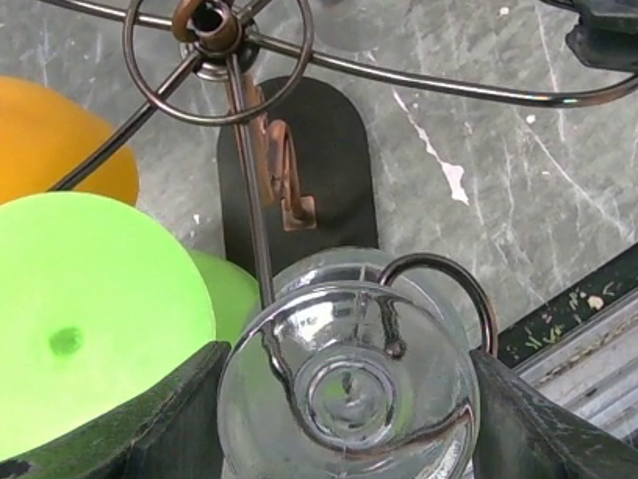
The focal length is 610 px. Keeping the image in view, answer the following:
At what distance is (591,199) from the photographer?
1.627 feet

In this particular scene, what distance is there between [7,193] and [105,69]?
0.296 m

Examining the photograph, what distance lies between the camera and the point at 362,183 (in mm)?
487

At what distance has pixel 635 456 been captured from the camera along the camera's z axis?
8.3 cm

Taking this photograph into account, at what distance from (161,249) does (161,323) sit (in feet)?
0.061

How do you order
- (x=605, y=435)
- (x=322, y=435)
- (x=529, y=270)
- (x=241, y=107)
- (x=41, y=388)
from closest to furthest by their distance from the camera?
(x=605, y=435), (x=322, y=435), (x=41, y=388), (x=241, y=107), (x=529, y=270)

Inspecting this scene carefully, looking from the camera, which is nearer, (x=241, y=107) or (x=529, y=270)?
(x=241, y=107)

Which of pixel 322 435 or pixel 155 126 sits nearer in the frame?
pixel 322 435

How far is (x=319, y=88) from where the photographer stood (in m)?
0.496

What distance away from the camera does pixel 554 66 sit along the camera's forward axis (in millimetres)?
509

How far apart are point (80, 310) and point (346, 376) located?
0.240 feet

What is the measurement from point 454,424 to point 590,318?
16.70 inches

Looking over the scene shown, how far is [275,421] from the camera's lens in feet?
0.418

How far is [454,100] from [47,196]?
407mm

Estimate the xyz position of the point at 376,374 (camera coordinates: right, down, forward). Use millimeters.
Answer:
(12, 28, 126)

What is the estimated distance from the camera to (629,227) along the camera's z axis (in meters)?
0.492

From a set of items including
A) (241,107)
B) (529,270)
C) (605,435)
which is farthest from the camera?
(529,270)

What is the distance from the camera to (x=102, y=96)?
0.519 m

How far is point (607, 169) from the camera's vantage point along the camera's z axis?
498 mm

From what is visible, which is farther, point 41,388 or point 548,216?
point 548,216

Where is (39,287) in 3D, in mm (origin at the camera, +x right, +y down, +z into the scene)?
(-70, 12, 158)

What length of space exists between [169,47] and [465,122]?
0.251 m

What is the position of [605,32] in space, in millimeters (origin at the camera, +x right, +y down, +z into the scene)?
(78, -56, 165)
